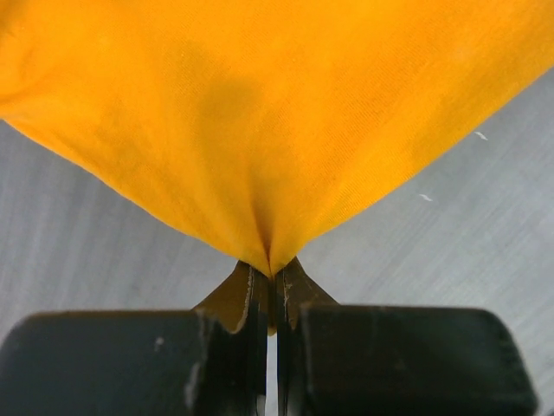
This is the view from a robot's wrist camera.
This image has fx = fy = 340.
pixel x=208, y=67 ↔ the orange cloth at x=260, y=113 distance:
2.5 centimetres
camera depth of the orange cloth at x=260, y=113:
13.1 centimetres
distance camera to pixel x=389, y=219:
16.3 centimetres
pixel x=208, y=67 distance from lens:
12.5 centimetres
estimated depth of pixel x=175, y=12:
11.7 centimetres
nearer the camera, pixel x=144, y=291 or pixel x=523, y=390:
pixel x=523, y=390
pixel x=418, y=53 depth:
12.6 centimetres
